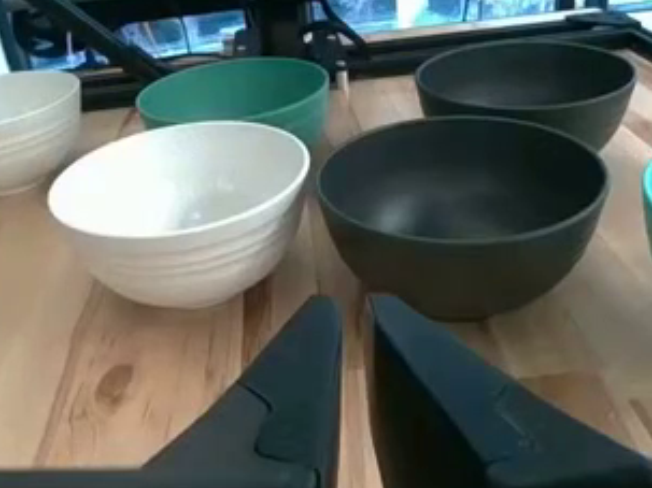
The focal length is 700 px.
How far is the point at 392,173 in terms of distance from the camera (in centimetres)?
44.2

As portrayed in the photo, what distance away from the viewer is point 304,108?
501mm

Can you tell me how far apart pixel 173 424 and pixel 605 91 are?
1.276 feet

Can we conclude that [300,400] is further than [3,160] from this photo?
No

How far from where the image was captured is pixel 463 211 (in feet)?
1.444

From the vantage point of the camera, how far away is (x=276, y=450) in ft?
0.203

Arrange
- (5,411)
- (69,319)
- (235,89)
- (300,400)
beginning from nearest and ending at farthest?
(300,400) → (5,411) → (69,319) → (235,89)

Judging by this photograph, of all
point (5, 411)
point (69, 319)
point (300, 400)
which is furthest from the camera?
point (69, 319)

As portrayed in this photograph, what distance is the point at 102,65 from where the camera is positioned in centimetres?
80.1

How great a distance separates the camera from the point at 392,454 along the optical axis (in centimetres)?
8.9

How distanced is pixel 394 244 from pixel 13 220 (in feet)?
1.134

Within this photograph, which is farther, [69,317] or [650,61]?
[650,61]

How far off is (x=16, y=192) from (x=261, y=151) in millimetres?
252

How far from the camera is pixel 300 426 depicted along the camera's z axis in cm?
6.7

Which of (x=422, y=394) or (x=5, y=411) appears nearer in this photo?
(x=422, y=394)

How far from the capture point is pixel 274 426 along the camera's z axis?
66mm

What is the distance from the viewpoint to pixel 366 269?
35.1cm

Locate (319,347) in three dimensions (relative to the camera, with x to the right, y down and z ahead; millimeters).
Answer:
(-1, 12, 86)

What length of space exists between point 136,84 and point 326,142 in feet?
0.853

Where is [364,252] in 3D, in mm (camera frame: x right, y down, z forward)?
(18, 4, 341)

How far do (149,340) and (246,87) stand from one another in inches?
11.25

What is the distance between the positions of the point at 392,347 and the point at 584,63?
511 millimetres

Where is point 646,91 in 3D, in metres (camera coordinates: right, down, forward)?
(0.294, -0.141, 0.653)
